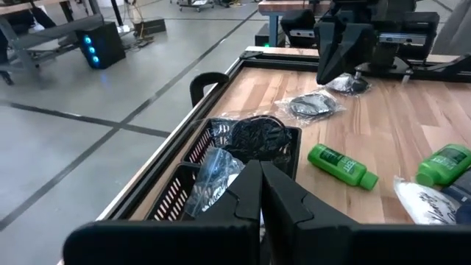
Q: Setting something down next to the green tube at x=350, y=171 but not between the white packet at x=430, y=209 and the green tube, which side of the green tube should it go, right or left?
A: left
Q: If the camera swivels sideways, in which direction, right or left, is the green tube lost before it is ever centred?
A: left
